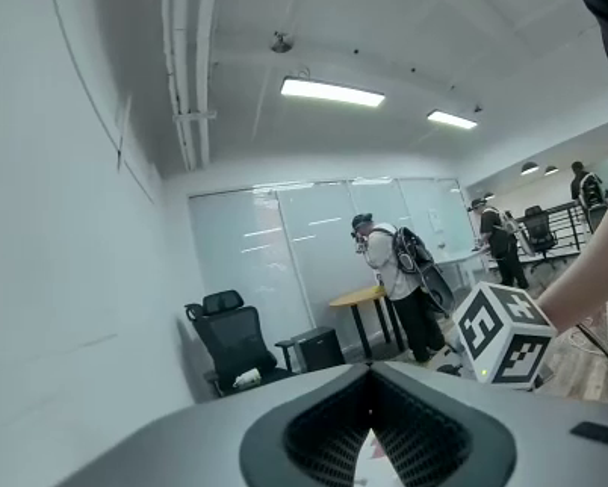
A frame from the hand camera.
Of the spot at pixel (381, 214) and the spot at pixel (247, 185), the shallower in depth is the spot at pixel (247, 185).
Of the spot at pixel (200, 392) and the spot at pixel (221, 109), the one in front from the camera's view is the spot at pixel (200, 392).
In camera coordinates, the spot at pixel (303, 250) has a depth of 304 cm.
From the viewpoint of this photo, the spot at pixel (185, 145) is 234 cm away.
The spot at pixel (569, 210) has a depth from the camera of 246 cm.
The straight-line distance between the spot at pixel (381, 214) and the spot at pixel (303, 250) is 147 cm.
